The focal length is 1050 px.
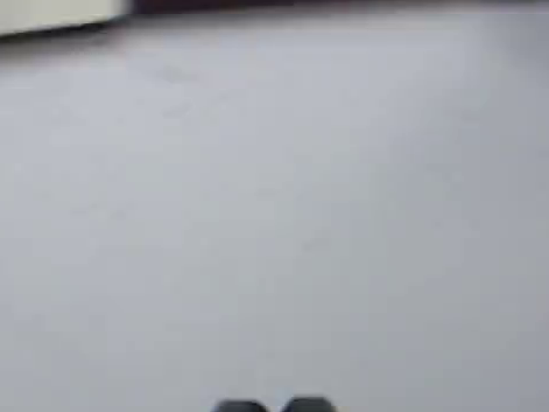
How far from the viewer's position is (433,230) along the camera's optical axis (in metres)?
0.187

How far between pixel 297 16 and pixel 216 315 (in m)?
0.052

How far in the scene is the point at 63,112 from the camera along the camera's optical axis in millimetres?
163

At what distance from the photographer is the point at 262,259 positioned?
0.175 m

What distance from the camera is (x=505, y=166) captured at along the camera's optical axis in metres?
0.192

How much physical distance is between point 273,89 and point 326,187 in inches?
0.75

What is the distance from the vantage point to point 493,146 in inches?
7.54

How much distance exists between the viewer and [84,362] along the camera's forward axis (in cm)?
16.4

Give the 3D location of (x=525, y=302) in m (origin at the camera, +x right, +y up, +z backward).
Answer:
(0.046, -0.018, -0.193)

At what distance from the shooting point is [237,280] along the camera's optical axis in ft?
0.569

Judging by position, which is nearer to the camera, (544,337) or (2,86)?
(2,86)

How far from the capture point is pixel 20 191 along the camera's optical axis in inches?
6.32

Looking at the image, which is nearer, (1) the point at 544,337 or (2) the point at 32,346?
(2) the point at 32,346

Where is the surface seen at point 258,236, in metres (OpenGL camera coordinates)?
(-0.003, -0.005, -0.175)

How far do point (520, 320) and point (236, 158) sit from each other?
62 millimetres

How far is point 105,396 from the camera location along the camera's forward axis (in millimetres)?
165

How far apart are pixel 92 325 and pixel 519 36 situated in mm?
93

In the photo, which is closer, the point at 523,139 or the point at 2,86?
the point at 2,86

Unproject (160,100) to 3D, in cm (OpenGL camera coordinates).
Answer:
(-1.8, 1.7, -16.9)

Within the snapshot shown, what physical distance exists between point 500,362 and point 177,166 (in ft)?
0.230

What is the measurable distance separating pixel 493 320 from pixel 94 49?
8.6 centimetres
